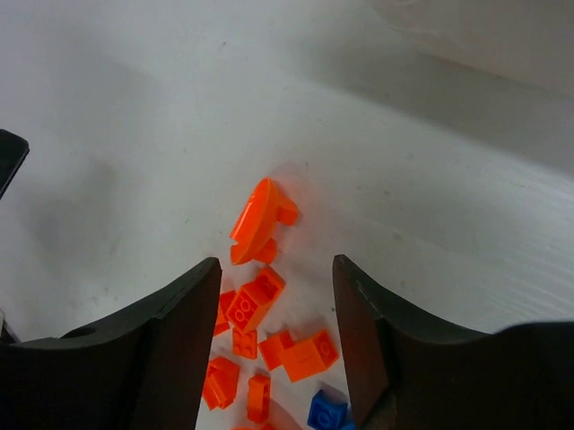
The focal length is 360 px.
In OpenGL-style texture coordinates with v = 0 at the bottom of the image, which has the greater v, the blue lego @ (327,414) or the orange lego @ (267,206)?

The orange lego.

If a horizontal line swept down the image from its top edge, which would it touch first, the blue lego @ (327,414) or the orange lego @ (267,206)?

The orange lego.

